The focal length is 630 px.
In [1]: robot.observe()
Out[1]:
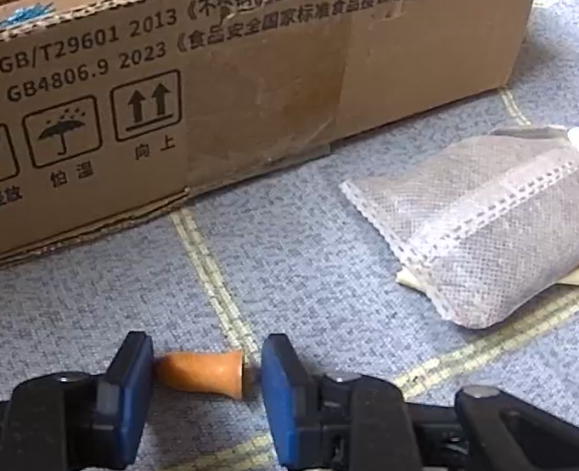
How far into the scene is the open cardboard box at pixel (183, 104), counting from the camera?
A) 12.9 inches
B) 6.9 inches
B

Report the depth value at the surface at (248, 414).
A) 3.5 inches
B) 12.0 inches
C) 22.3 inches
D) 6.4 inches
D

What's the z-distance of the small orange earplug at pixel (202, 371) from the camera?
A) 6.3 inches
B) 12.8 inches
A

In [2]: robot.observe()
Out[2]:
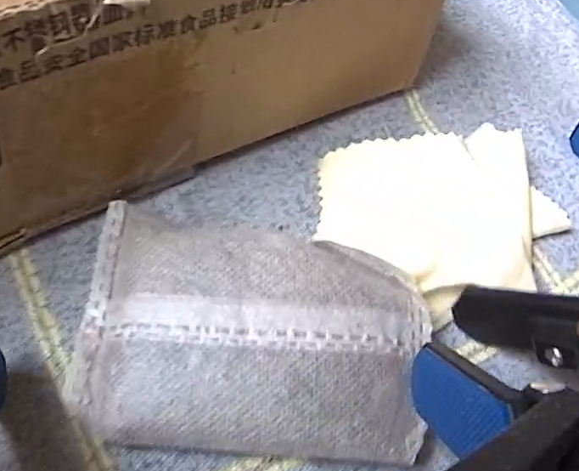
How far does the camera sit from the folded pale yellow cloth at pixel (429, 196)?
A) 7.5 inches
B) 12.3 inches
A

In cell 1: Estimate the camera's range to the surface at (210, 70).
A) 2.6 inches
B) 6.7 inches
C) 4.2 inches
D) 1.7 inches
B

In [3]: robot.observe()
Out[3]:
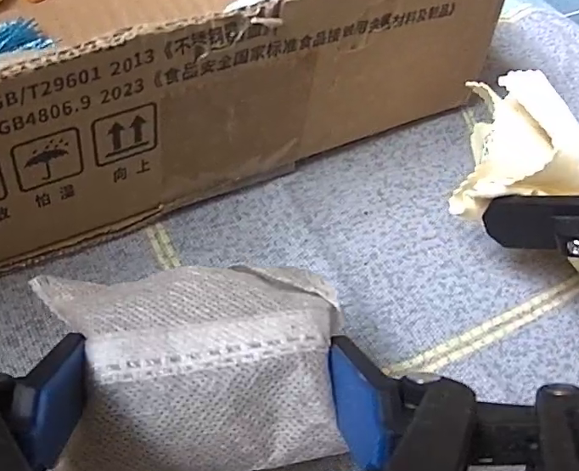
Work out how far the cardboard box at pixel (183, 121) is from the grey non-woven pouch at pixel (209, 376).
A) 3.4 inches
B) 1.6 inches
A

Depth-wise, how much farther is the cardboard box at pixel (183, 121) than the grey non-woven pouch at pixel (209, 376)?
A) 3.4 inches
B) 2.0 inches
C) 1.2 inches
B

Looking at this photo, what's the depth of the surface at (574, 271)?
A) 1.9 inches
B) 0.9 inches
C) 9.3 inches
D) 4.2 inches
C

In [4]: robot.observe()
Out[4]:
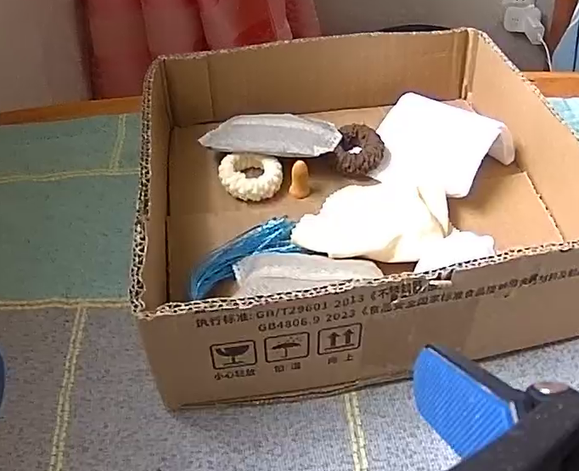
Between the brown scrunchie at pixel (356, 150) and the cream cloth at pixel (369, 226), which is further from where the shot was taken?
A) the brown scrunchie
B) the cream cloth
A

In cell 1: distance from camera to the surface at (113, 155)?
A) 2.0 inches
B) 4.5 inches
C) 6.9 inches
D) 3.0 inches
C

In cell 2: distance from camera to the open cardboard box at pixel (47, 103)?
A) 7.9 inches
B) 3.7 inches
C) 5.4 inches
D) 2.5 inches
C

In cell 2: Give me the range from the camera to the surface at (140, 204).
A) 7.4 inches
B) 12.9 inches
A

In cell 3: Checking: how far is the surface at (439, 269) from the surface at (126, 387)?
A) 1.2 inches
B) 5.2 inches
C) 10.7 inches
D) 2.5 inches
B

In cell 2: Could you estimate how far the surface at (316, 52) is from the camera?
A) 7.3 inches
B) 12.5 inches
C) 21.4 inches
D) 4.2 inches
A

